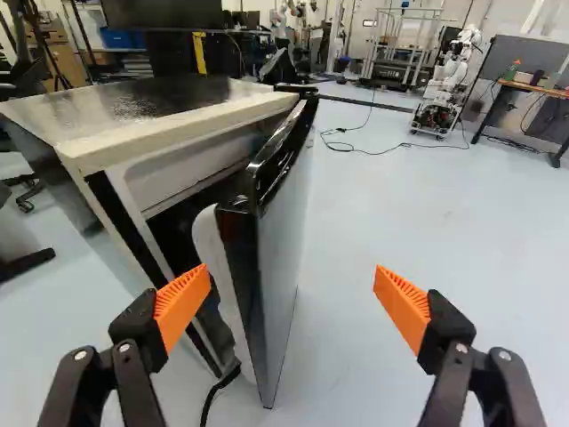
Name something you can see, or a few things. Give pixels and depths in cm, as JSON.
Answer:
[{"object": "fridge", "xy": [178, 107], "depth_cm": 34.5}]

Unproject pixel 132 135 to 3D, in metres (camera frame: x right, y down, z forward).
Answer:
(-0.188, -0.103, 0.243)

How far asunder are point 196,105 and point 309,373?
832 millimetres

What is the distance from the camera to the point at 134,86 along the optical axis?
1.524ft

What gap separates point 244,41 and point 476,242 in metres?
6.98

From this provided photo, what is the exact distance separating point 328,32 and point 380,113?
6664 mm

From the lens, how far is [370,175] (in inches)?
78.10

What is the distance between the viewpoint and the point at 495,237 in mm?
1400

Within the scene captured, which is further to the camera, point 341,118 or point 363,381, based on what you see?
point 341,118

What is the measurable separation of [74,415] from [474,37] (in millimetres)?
3664

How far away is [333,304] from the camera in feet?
3.02

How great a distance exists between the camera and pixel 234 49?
392.8 cm

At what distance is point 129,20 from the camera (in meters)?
2.46

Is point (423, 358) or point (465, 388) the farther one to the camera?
point (423, 358)

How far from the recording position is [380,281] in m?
0.17

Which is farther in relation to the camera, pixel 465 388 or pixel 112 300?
pixel 112 300

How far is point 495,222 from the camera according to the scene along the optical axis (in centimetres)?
152.7

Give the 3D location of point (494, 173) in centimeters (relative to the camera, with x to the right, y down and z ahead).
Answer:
(209.6, -53.0, 216.9)
